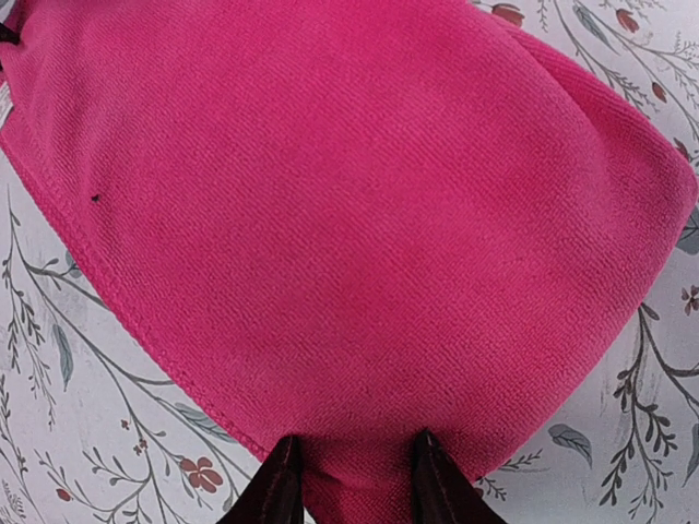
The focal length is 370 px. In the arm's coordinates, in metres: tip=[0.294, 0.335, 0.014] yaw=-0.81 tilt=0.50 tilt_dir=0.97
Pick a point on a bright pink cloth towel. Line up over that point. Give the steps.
Bright pink cloth towel: pixel (377, 223)
Spot straight below the gripper: (356, 449)
Gap right in the image ~ 0.006 m
Gap up in the image ~ 0.062 m
Image right, in the arm's axes = (cos(yaw), sin(yaw)) = (cos(-0.81), sin(-0.81)) = (0.689, -0.724)
Image up, in the arm's axes = (-sin(yaw), cos(yaw)) = (0.724, 0.689)
Move = gap right * image right + gap up * image up = 0.006 * (0.689, -0.724) + 0.062 * (0.724, 0.689) = (0.049, 0.038) m
Goal = tip + move = (0.294, 0.335) + (0.049, 0.038) = (0.343, 0.373) m
Distance to move = sqrt(0.049**2 + 0.038**2) = 0.062 m
Already lined up (within 0.02 m)? 0.062 >= 0.02, so no
